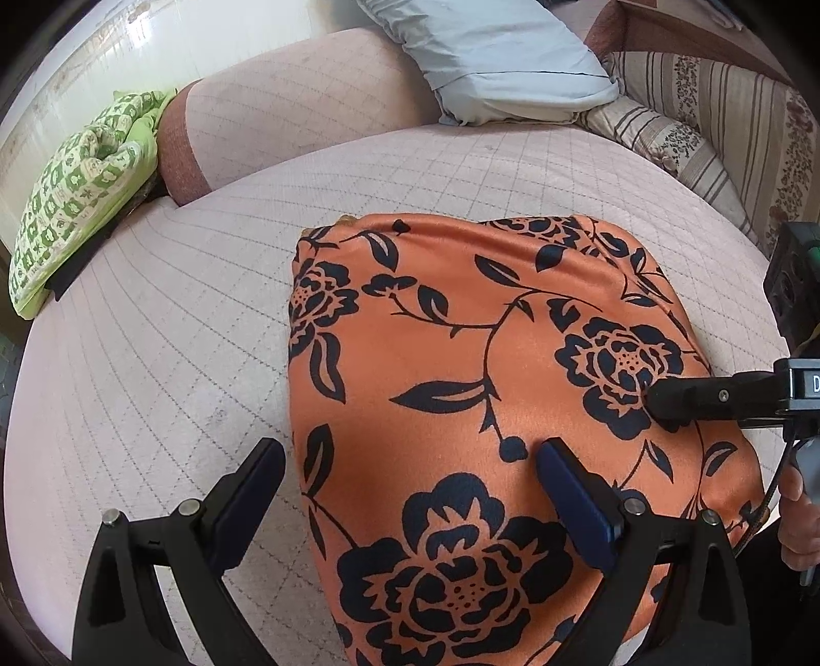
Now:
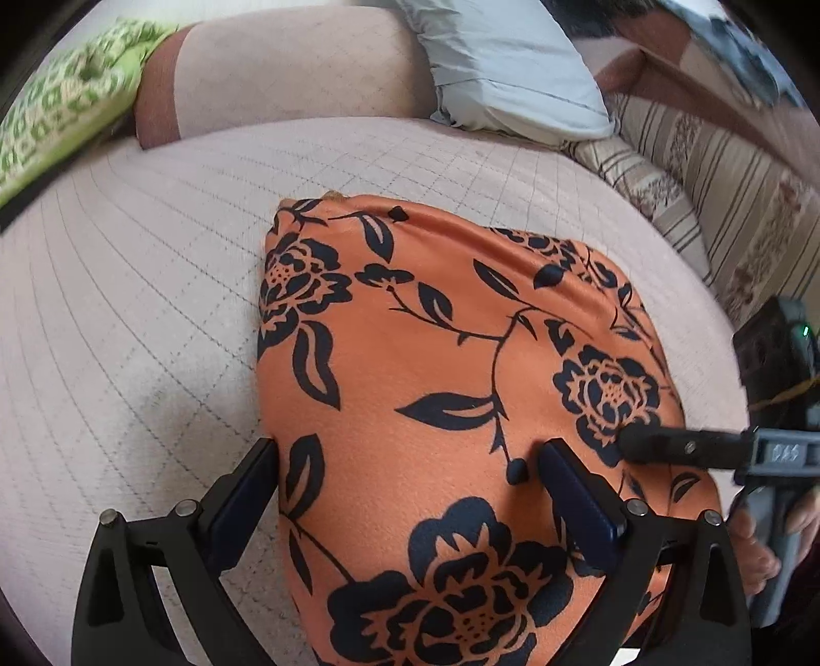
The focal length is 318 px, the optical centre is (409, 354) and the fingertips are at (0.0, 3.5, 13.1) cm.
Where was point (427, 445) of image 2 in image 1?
[418, 428]
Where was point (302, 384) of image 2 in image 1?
[316, 385]
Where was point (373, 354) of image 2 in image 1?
[371, 351]
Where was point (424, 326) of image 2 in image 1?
[421, 325]
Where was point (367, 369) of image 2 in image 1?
[368, 367]
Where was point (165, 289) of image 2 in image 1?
[218, 326]
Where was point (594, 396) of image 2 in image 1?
[607, 366]
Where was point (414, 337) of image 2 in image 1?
[411, 336]
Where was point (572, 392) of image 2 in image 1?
[580, 365]
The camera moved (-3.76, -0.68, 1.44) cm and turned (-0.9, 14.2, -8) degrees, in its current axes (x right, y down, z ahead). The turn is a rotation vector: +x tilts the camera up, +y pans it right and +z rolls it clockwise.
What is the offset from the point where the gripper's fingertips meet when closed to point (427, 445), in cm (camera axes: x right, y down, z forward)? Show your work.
In image 1: (418, 428)
Lens distortion: small
Corrected for the turn = (418, 428) rotated by (0.9, -14.2, 8) degrees = (328, 420)
Disparity in x = 328 − 427 = -99 px
Pixels from centre = 328 − 409 = -81 px
Depth = (focal length × move right − pixels from centre × move ahead) / disparity = (318 × (-3.76) − (-81) × 1.44) / (-99) = (-1195.68 − (-116.64)) / (-99) = -1079.04 / (-99) = 10.9 cm
Right of the camera = (x − centre x) × depth / focal length = (427 − 409) × 10.9 / 318 = 0.6 cm
Down from the camera = (y − centre y) × depth / focal length = (445 − 354) × 10.9 / 318 = 3.1 cm
From the fingertips = (right, down, depth) − fingertips = (0.6, 3.1, 10.9) − (0.0, 3.5, 13.1) = (0.6, -0.4, -2.2) cm
If I closed now, would that point be between the fingertips? yes
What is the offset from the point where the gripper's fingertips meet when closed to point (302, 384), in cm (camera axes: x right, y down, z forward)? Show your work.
In image 1: (316, 385)
Lens distortion: small
Corrected for the turn = (316, 385) rotated by (0.9, -14.2, 8) degrees = (218, 363)
Disparity in x = 218 − 302 = -84 px
Pixels from centre = 218 − 409 = -191 px
Depth = (focal length × move right − pixels from centre × move ahead) / disparity = (318 × (-3.76) − (-191) × 1.44) / (-84) = (-1195.68 − (-275.04)) / (-84) = -920.64 / (-84) = 11.0 cm
Right of the camera ≈ -3.9 cm
Down from the camera ≈ 1.1 cm
From the fingertips = (right, down, depth) − fingertips = (-3.9, 1.1, 11.0) − (0.0, 3.5, 13.1) = (-3.9, -2.4, -2.1) cm
If I closed now, would that point be between the fingertips? no
